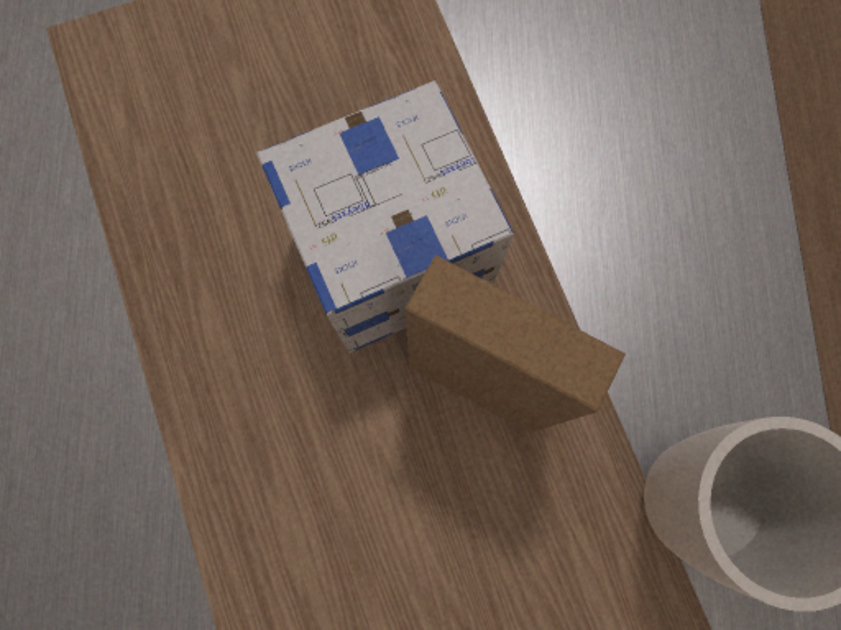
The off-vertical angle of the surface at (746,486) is 89°.
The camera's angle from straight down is 13°.
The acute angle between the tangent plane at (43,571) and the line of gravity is 90°.
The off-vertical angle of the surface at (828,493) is 2°.
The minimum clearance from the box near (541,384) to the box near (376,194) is 0.3 inches.
